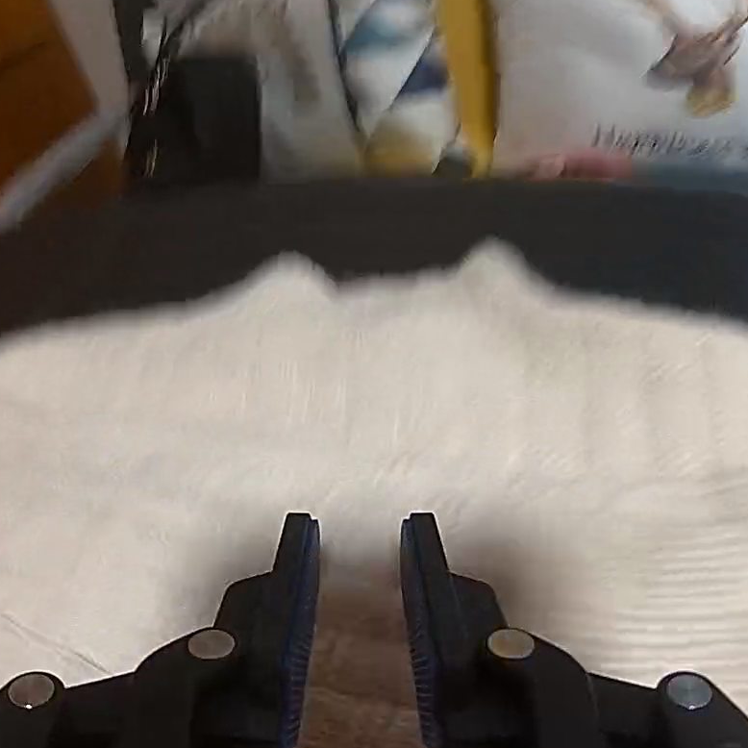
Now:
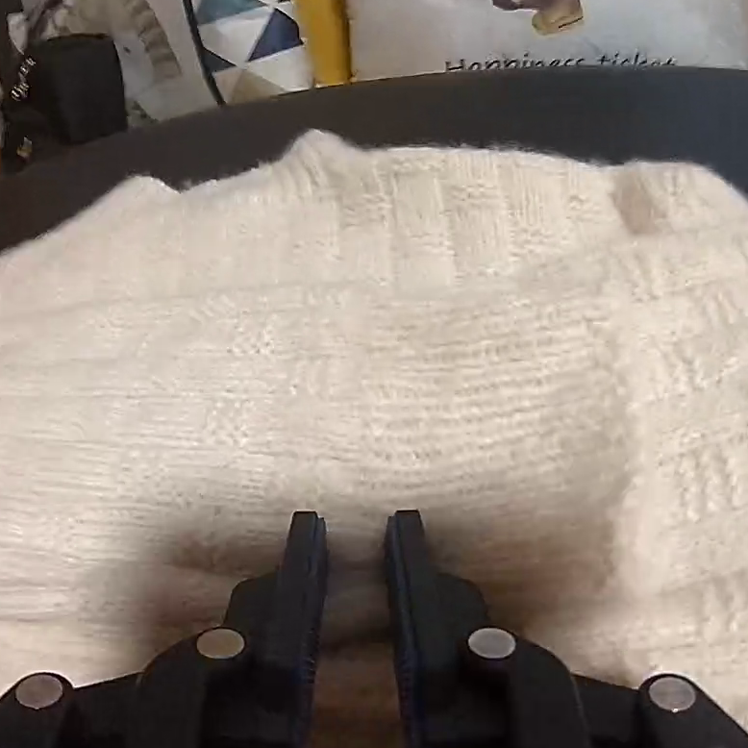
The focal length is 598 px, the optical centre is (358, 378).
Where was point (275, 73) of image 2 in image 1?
[420, 118]
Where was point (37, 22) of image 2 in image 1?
[173, 32]
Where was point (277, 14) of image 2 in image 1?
[425, 57]
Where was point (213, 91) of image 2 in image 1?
[355, 126]
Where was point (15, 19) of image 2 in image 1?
[150, 24]
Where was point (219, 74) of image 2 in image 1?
[362, 110]
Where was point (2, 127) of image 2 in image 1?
[128, 130]
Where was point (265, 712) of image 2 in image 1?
on the gripper
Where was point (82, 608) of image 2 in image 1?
out of view
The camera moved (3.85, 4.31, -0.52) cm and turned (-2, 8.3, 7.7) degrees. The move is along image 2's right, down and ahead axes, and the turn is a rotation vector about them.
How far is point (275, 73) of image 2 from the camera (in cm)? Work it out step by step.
Same point in image 1: (420, 118)
Lens distortion: too large to triangulate
Estimated depth: about 75.3 cm
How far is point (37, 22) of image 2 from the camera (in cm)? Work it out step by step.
Same point in image 1: (173, 32)
Lens distortion: too large to triangulate
Estimated depth: about 73.6 cm
